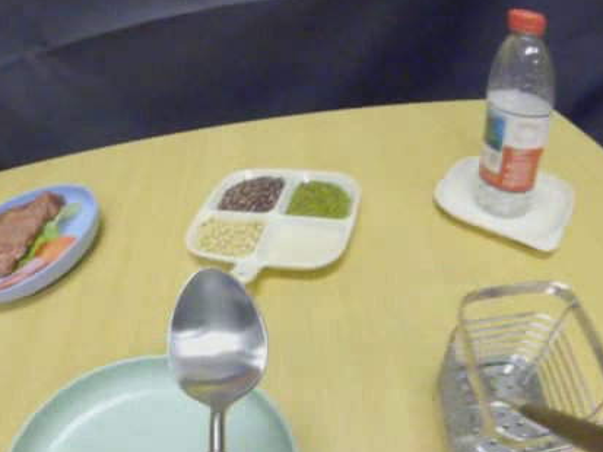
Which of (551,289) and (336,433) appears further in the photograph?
(336,433)

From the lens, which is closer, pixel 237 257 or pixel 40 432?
pixel 40 432

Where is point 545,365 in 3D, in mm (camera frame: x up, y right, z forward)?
(-106, 177, 288)

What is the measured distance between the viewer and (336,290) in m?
0.393

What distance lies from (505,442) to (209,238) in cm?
34.3

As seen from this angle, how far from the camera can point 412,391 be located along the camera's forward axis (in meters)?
0.299

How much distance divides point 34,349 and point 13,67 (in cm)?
63.8

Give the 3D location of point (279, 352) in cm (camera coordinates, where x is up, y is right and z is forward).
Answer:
(-10.7, -1.5, 34.0)

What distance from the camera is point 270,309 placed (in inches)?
14.95

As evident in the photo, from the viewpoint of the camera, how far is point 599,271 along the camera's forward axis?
1.229ft

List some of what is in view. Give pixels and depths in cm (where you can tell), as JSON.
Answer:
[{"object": "spoon", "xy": [215, 349], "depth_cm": 14.6}, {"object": "brown-handled utensil", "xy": [589, 436]}, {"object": "pale green plate", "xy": [105, 451], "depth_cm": 26.1}, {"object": "water bottle", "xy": [516, 117]}, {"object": "wire cutlery holder", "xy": [529, 385]}]

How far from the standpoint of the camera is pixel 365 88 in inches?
33.46

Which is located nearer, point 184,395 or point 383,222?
point 184,395

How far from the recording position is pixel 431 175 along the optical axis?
53.5 centimetres

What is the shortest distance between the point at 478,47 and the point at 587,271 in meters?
0.634

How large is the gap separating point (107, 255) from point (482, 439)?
1.329 ft

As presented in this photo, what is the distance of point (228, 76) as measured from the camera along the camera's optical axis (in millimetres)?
798

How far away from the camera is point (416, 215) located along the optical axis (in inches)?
18.64
